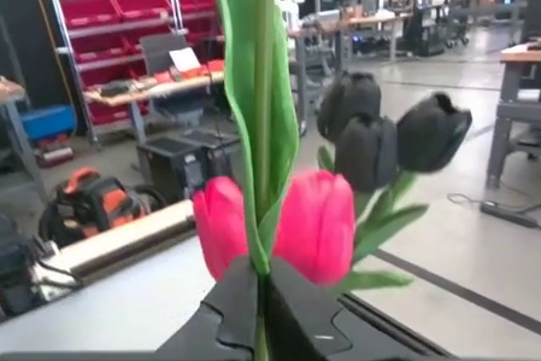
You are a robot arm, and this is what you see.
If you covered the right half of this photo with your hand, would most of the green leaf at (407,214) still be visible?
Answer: no
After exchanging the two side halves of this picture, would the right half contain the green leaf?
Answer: no
